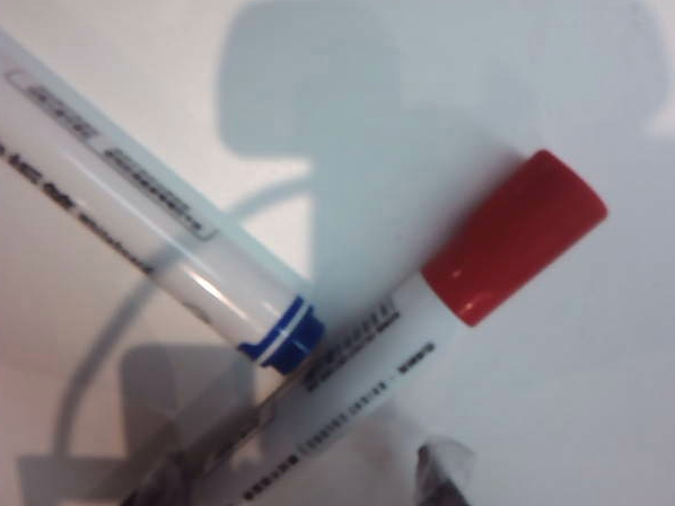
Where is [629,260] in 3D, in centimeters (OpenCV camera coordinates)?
(5.8, 0.2, 10.1)

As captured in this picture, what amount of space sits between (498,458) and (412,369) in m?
0.037

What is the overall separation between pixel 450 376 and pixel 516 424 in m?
0.018

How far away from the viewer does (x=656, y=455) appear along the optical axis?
4.38 inches

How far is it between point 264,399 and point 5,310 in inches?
2.36

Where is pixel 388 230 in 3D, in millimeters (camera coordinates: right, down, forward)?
(10, -5, 104)

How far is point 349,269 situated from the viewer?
10.6 centimetres

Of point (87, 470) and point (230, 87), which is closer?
point (230, 87)

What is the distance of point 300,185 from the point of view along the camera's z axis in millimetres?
103

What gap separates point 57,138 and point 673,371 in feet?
0.422

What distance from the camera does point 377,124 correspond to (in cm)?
9.9

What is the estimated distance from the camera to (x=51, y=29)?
10.0 centimetres

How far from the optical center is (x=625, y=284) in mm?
103

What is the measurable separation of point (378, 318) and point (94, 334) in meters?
0.063

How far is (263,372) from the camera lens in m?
0.114

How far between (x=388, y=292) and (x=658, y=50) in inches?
2.65

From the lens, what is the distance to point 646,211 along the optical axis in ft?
0.324

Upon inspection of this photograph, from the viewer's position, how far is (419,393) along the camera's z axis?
112 mm

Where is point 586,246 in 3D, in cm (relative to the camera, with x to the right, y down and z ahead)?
(5.0, -0.1, 10.1)

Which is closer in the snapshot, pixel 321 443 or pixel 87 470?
pixel 321 443
